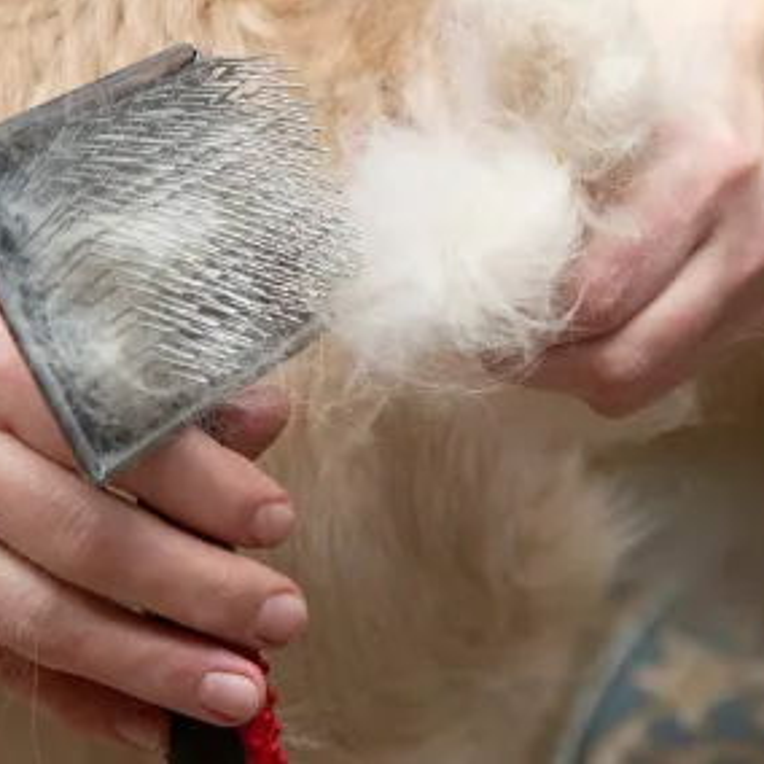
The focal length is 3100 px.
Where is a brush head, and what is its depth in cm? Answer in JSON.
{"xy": [154, 240], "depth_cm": 75.2}
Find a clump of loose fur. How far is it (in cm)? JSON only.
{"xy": [501, 146], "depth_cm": 82.9}
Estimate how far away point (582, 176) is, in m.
0.834
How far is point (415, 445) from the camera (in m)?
0.953
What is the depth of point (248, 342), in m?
0.759
